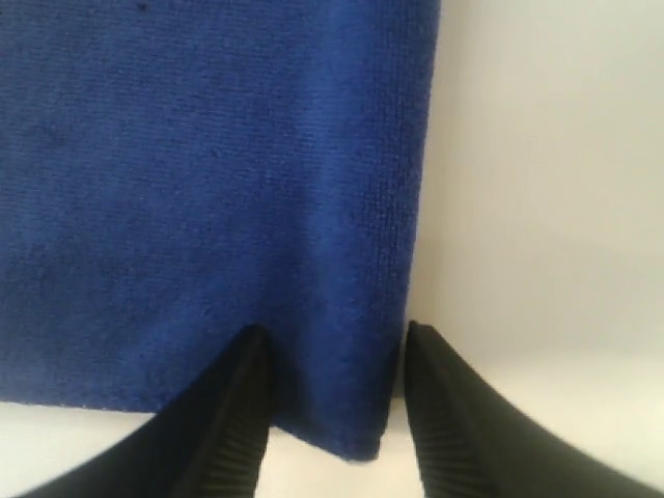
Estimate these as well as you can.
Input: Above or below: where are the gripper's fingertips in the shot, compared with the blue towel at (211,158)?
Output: below
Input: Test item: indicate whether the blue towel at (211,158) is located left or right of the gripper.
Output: left
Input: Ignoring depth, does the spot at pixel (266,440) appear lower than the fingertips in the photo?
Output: yes
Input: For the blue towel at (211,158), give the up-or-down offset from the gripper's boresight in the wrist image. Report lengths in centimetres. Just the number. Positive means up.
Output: 4.6
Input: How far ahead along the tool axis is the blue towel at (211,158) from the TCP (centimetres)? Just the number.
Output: 1.3
